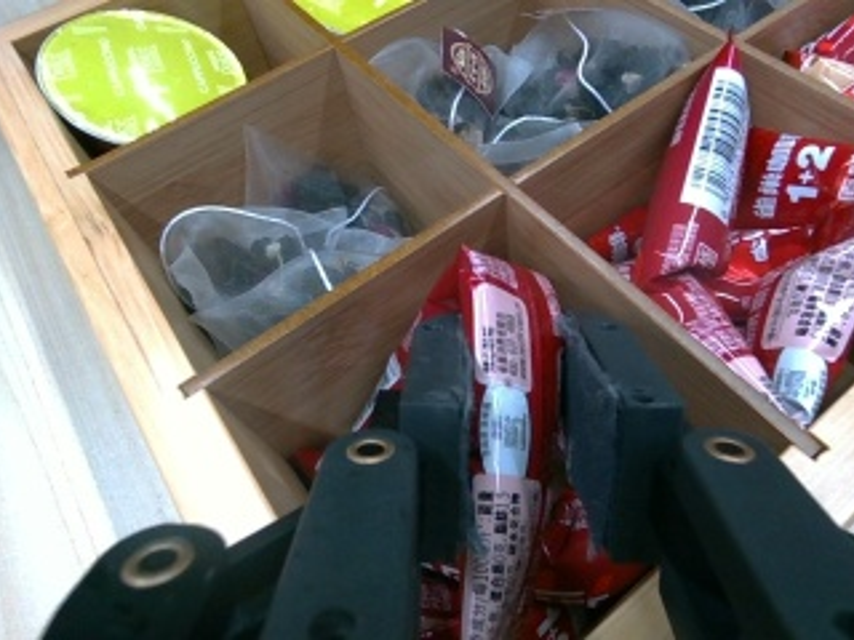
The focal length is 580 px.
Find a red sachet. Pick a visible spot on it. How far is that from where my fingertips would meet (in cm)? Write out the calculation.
Where the fingertips would meet: pixel (509, 353), depth ≈ 11.2 cm
Red sachet: pixel (697, 180), depth ≈ 11.8 cm
Forward = object depth - fingertip depth = 11.8 - 11.2 = 0.6 cm
Right of the fingertips ≈ 3.9 cm
Down from the fingertips ≈ -3.5 cm
Distance = √(forward² + right² + down²) = √(0.6² + 3.9² + (-3.5)²) = 5.3 cm
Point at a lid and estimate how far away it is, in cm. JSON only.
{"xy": [132, 65], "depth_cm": 16.3}
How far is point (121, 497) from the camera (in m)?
0.168
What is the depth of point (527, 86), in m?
0.154
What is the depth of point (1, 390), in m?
0.191
